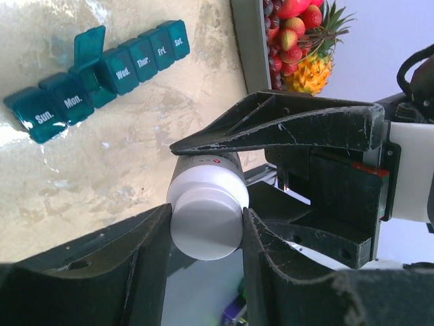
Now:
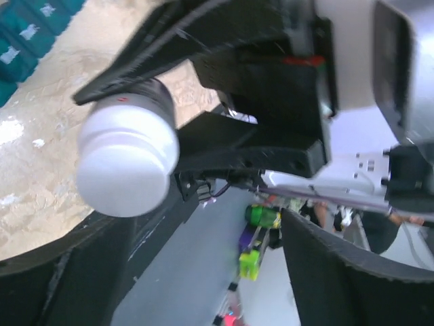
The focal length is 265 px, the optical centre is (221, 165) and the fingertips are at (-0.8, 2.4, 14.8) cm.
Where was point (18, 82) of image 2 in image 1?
[118, 94]
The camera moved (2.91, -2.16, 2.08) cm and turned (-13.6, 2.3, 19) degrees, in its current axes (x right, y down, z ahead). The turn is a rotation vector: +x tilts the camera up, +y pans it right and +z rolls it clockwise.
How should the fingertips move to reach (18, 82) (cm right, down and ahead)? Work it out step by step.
In image 1: (118, 94)
Lens distortion: small
With the camera's turn undone = (118, 94) rotated by (13.6, -2.3, -19) degrees = (66, 65)
Disparity in x = 66 − 18 = 48 px
Pixels from centre = 66 − 221 = -155 px
Depth = (focal length × move right − pixels from centre × move ahead) ÷ disparity = (265 × 2.91 − (-155) × 2.08) ÷ 48 = (771.15 − (-322.4)) ÷ 48 = 1093.55 ÷ 48 = 22.8 cm
Right of the camera ≈ -17.7 cm
Down from the camera ≈ -7.2 cm
Offset = (right, down, depth) − fingertips = (-17.7, -7.2, 22.8) − (-0.8, 2.4, 14.8) = (-16.9, -9.6, 8.0) cm
Between the fingers? no
